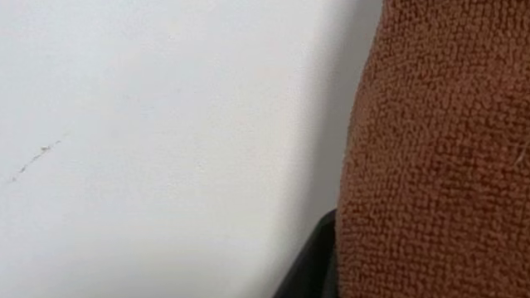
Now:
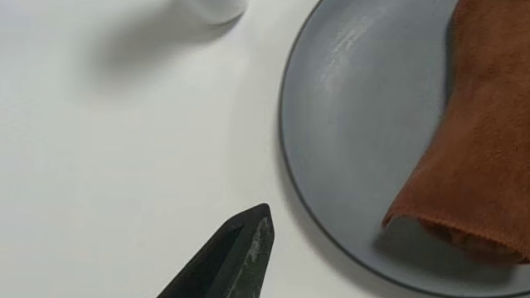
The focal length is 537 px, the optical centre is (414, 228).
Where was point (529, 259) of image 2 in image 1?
out of view
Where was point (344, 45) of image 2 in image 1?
out of view
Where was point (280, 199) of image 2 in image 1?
out of view
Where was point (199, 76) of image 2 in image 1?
out of view
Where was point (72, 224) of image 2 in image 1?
out of view
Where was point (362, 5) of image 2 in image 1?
out of view
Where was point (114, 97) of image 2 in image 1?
out of view
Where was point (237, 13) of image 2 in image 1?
out of view
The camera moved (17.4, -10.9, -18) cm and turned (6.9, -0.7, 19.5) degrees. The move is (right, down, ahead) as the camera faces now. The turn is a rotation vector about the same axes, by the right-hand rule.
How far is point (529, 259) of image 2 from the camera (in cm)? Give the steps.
Same point in image 1: out of view, so can't triangulate
Estimated depth ≈ 27.8 cm
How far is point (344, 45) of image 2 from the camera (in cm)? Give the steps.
Same point in image 1: out of view, so can't triangulate
Estimated depth ≈ 32.8 cm
